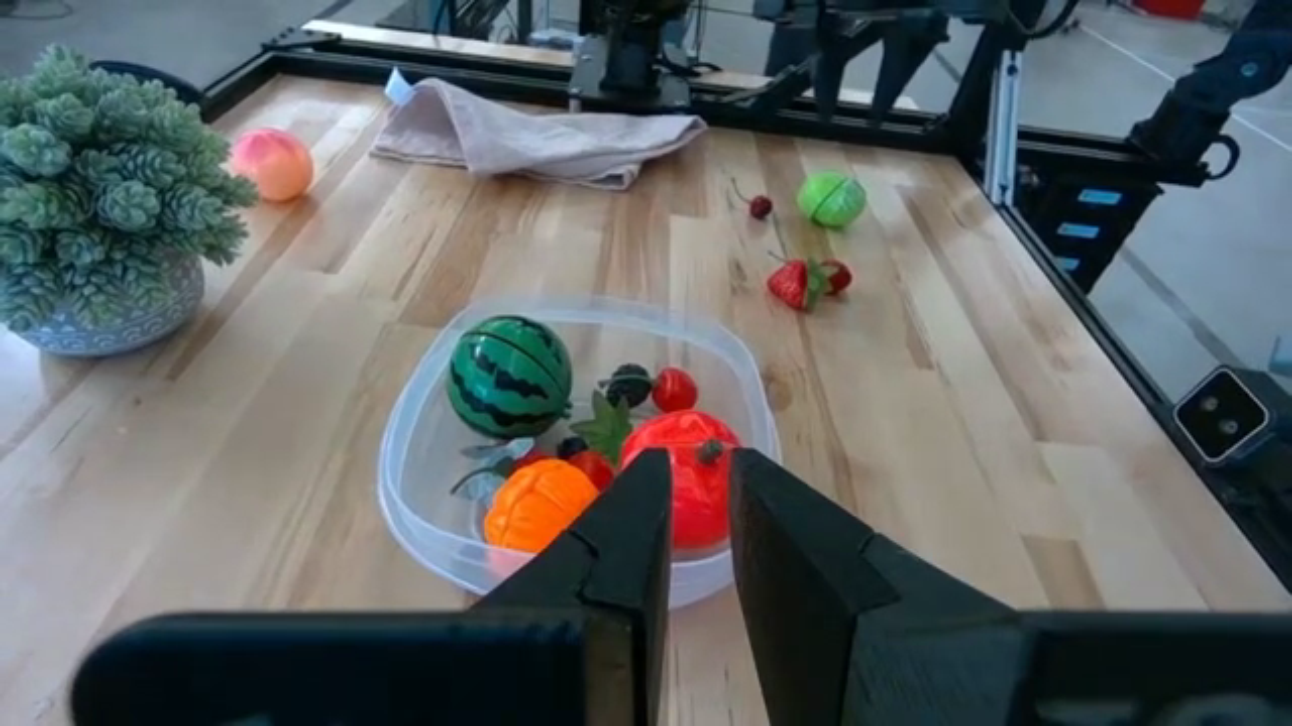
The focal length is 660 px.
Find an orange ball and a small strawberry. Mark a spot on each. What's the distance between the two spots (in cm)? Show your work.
Orange ball: at (271, 160), depth ≈ 48.2 cm
Small strawberry: at (796, 283), depth ≈ 46.3 cm
Offset across the image ≈ 39.7 cm
Depth offset = 48.2 - 46.3 = 1.9 cm
Distance = √(offset across the image² + depth offset²) = √(39.7² + 1.9²) = 39.7 cm
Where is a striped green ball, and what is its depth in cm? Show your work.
Position in the image: (509, 364)
Opposite edges: (451, 378), (572, 378)
Apparent span = 572 - 451 = 121 px
True span ≈ 5.9 cm
Distance from the camera = focal length · true span / apparent span = 660 · 5.9 / 121 = 32.2 cm
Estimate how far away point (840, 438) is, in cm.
37.6
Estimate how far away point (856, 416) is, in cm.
39.1
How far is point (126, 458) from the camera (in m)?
0.312
